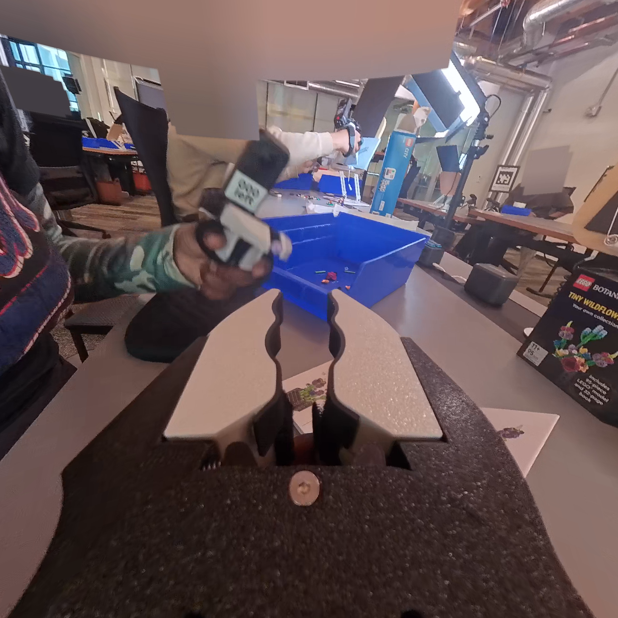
How far away does the point at (567,208) sit from the point where this was shot? Around 2641 millimeters.
How far away does the point at (488,393) sit from the point where this was shot? Around 290 millimeters.
How far away does the point at (329,134) sit from the point where this was shot? Around 1080 millimeters.
How far away does the point at (439,98) sit from the point where this was shot? Around 744 millimeters.
How far away does the point at (90,92) sit from the point where this was shot? Around 4448 millimeters.
How far away does the point at (602,5) sit from the point where this was shot? Around 2939 millimeters.
Along the viewing direction, how far away is the point at (75,598)? Around 38 millimeters.
